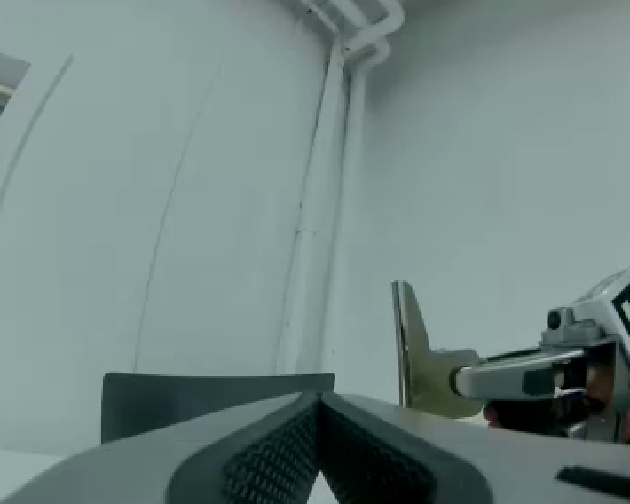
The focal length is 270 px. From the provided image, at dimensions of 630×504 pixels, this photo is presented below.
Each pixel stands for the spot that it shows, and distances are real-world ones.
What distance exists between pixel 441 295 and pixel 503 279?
252 mm

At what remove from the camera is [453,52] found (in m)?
1.372

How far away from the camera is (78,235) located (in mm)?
604

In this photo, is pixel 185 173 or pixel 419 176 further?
pixel 419 176

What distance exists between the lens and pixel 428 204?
1.174 m

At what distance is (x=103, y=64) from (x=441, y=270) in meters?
1.455

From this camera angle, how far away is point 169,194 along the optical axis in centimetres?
79.6

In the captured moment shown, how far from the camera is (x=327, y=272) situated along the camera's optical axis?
118.7cm

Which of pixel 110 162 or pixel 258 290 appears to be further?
pixel 258 290

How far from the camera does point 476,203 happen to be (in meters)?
1.051

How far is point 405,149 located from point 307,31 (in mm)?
931

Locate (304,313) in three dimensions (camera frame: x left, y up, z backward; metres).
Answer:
(0.041, -0.232, -0.995)

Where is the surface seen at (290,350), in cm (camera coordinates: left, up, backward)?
(9.2, -36.1, -93.9)

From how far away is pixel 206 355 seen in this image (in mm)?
822

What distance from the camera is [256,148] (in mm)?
1047

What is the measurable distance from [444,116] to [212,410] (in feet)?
5.431

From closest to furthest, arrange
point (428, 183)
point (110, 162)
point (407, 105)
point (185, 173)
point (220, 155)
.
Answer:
point (110, 162), point (185, 173), point (220, 155), point (428, 183), point (407, 105)

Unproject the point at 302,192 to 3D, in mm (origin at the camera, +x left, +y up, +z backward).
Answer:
(56, 269, -1196)

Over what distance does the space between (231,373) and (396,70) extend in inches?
77.54

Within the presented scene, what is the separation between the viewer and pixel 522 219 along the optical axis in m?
0.921

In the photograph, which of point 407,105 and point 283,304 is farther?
point 407,105

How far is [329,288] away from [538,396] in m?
1.028

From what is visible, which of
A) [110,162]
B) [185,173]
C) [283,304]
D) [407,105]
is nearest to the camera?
[110,162]
